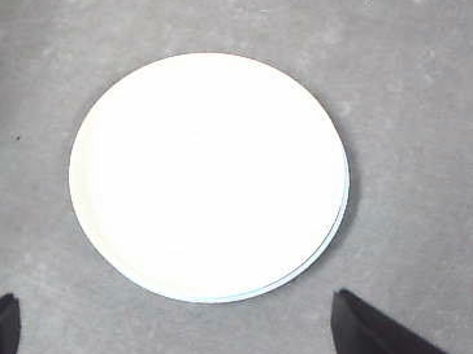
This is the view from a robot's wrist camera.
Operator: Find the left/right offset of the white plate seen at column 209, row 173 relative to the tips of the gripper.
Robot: right 2.7 cm
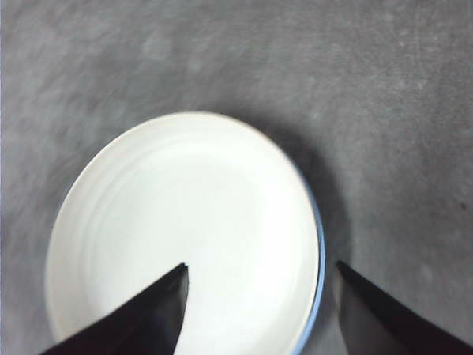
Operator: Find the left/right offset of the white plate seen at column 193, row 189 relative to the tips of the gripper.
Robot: left 5.0 cm
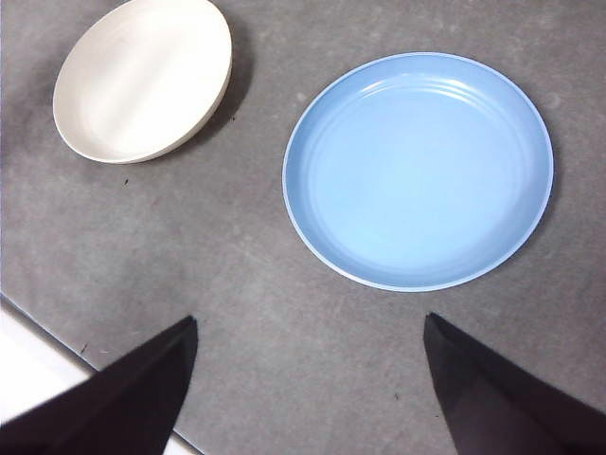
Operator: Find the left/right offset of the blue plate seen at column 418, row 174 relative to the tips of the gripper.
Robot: right 8.6 cm
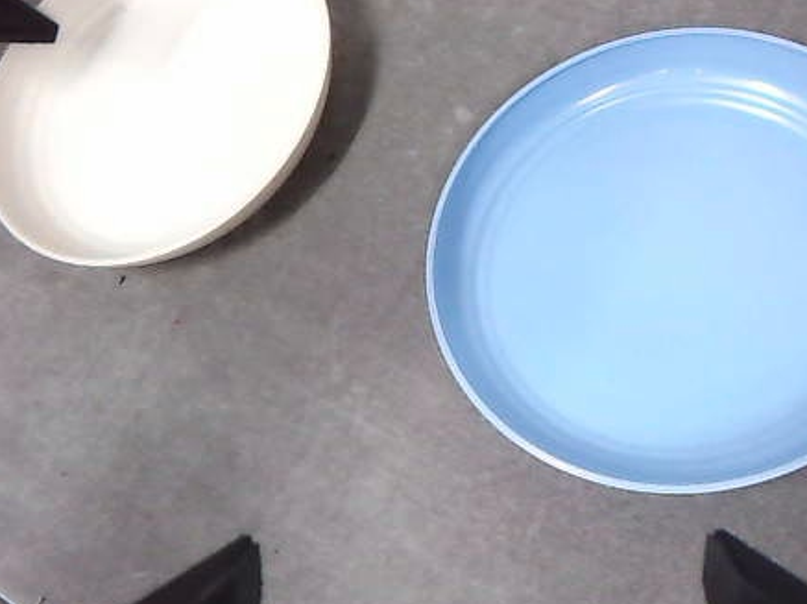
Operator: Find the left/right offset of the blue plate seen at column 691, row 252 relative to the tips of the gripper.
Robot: right 8.7 cm
